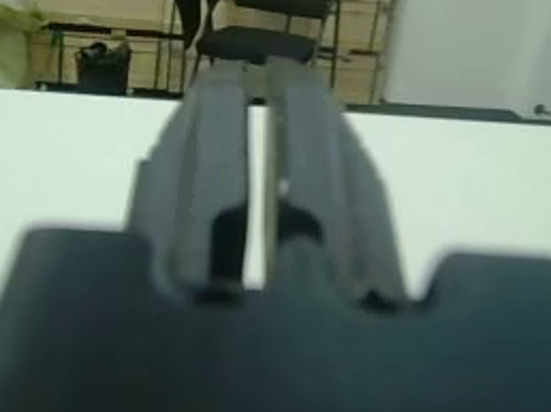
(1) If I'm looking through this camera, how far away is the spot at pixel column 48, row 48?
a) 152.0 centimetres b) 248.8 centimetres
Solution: b) 248.8 centimetres
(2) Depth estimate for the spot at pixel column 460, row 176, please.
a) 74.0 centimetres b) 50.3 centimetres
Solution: b) 50.3 centimetres
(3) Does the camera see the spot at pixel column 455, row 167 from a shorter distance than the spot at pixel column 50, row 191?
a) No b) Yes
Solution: a) No
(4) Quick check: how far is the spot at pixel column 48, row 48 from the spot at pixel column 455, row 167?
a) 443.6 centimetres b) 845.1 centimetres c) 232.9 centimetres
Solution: c) 232.9 centimetres
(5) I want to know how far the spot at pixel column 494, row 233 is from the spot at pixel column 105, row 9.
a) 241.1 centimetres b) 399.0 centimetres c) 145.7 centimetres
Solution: a) 241.1 centimetres
